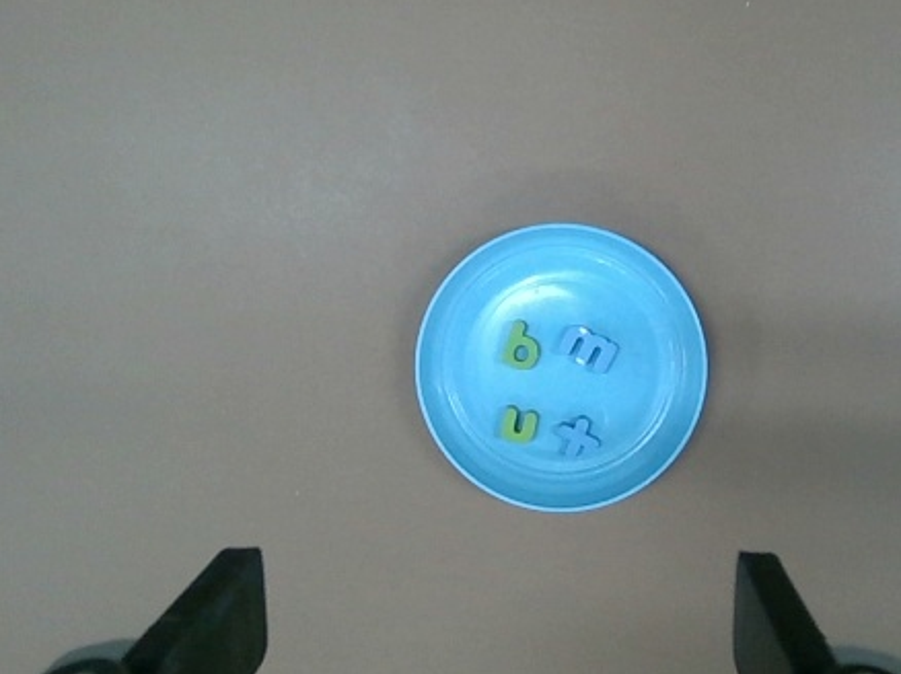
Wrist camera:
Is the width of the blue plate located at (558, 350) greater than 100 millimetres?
yes

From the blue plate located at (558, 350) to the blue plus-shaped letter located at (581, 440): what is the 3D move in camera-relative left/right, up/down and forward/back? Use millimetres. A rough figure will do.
right 16 millimetres / down 64 millimetres / forward 1 millimetre

